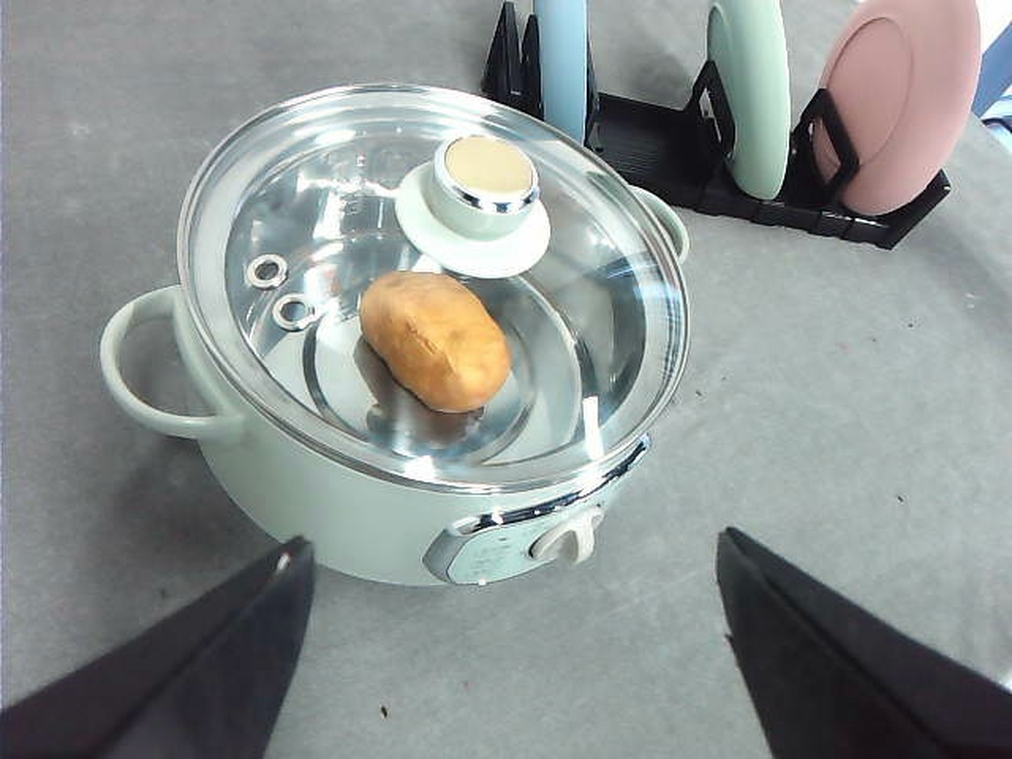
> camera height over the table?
~39.6 cm
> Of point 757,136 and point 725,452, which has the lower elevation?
point 725,452
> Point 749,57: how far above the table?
~14.1 cm
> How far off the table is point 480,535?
~10.8 cm
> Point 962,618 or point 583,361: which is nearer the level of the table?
point 962,618
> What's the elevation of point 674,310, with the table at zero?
~13.5 cm
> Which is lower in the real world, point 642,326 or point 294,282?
point 294,282
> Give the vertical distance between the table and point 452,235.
~17.5 cm
